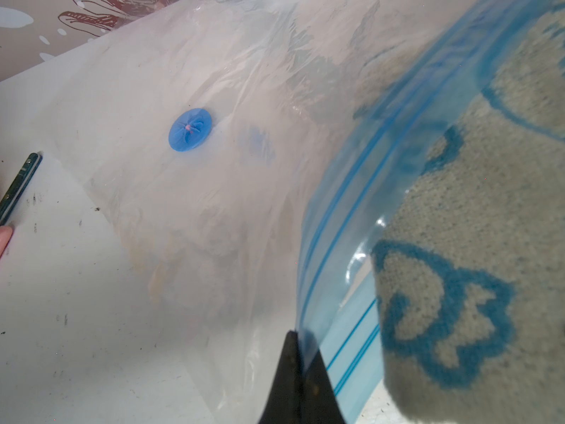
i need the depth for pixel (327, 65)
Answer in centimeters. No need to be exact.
Approximately 26 cm.
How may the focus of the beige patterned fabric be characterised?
Slightly soft and blurred.
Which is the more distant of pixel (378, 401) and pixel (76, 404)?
Pixel (76, 404) is further.
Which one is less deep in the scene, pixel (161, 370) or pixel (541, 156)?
Pixel (541, 156) is nearer.
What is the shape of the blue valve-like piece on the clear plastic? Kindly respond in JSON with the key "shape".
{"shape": "round"}
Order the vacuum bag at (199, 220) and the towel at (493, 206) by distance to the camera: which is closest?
That's the towel.
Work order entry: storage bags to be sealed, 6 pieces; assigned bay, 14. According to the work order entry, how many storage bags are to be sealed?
The work order specifies 6 pieces.
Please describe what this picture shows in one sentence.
A dark gripper holds the blue-striped edge of a clear plastic bag on a white surface, with a beige fabric item bearing a blue pattern at the right.
